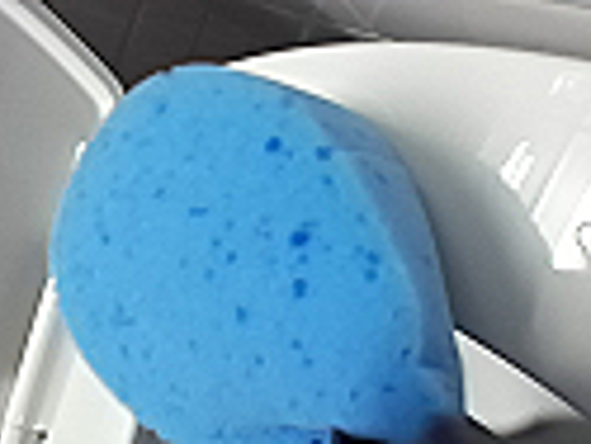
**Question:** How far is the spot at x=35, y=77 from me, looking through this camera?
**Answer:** 8.5 in.

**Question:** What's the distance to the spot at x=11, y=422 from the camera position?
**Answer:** 9.6 in.

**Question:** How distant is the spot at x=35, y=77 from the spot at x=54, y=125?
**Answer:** 1.0 in.

